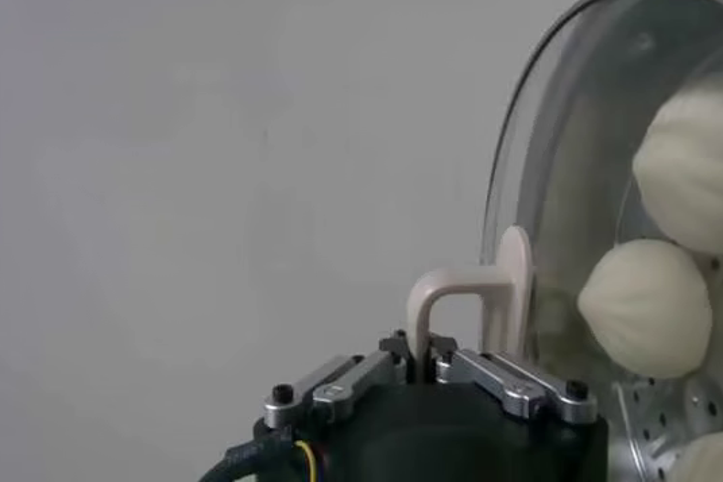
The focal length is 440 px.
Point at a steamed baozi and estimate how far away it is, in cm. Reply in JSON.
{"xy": [652, 307], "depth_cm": 22.6}
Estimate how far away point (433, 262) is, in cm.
51.0
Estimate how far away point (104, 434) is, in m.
0.526
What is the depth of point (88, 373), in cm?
52.1
